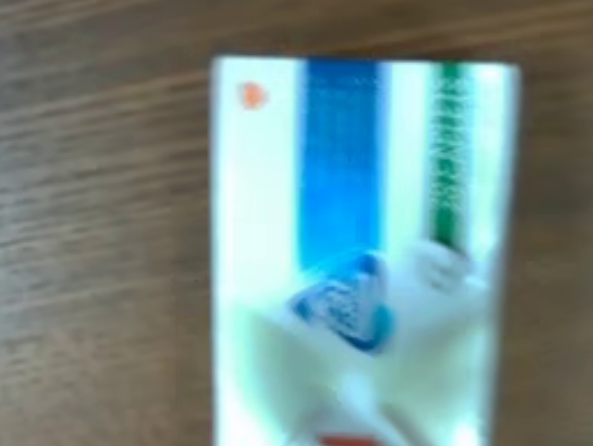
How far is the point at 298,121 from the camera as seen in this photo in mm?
129

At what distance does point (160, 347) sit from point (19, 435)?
0.038 m

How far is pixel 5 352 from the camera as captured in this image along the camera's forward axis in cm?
16.8

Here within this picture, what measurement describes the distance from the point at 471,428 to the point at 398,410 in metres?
0.014

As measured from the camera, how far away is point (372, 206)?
0.128m

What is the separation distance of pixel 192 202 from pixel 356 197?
4.3cm

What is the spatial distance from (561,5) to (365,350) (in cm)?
7.8

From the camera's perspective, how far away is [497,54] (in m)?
0.146

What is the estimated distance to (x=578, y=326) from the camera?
0.150m

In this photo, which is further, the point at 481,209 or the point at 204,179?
the point at 204,179

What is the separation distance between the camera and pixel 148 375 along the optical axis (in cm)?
16.4

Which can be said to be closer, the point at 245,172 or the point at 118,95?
the point at 245,172

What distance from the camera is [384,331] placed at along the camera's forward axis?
5.13 inches

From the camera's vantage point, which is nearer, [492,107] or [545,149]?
[492,107]

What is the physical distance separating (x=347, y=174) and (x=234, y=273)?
1.05 inches

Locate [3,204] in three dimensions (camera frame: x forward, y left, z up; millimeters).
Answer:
(164, 61, 4)

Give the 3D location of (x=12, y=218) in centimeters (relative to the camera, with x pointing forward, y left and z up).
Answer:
(16.4, 5.9, 0.1)

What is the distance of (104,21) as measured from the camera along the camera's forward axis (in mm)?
157

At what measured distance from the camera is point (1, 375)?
16.9 cm

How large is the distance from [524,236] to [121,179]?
0.084 m

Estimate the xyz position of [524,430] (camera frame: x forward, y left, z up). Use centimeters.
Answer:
(15.5, -4.9, -4.4)
